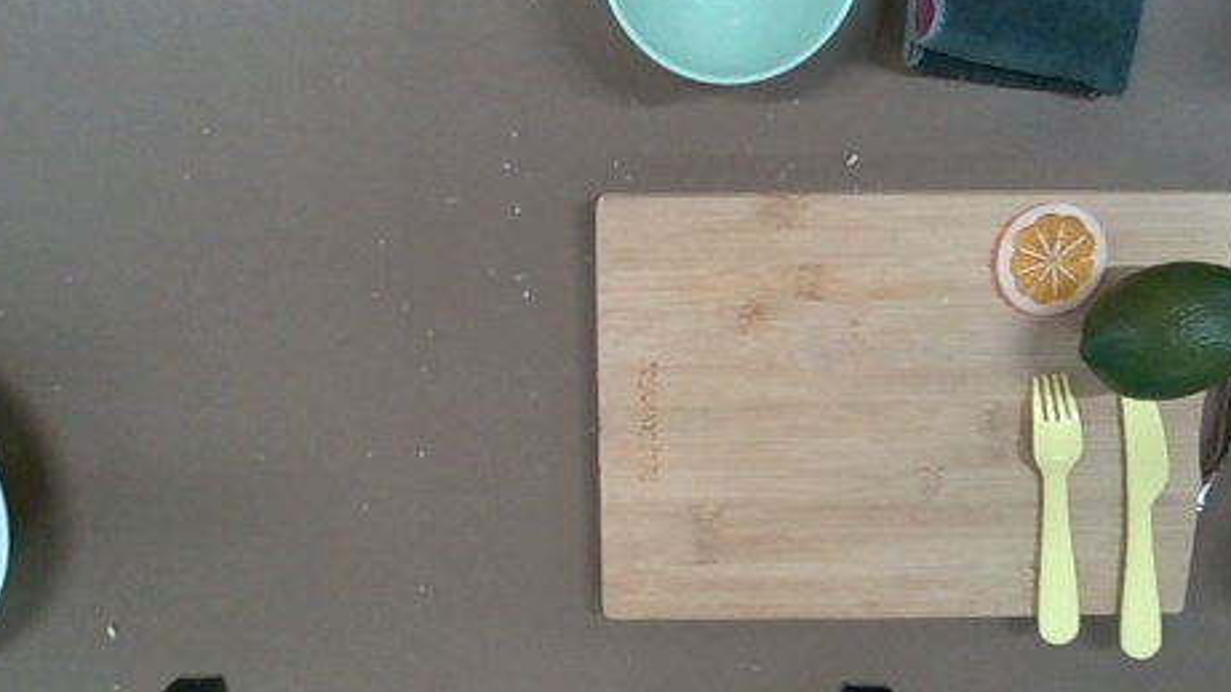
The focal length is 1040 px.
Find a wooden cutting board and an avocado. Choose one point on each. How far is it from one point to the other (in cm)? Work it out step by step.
Wooden cutting board: at (914, 404), depth ≈ 55.1 cm
Avocado: at (1176, 327), depth ≈ 48.1 cm
Gap in the image plane ≈ 11.1 cm
Depth gap = 55.1 − 48.1 = 7.0 cm
Distance = √(gap in the image plane² + depth gap²) = √(11.1² + 7.0²) = 13.1 cm
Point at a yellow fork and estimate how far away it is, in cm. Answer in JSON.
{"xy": [1056, 503], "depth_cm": 55.9}
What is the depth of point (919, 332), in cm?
54.1
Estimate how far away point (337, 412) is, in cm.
57.3
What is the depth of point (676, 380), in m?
0.552
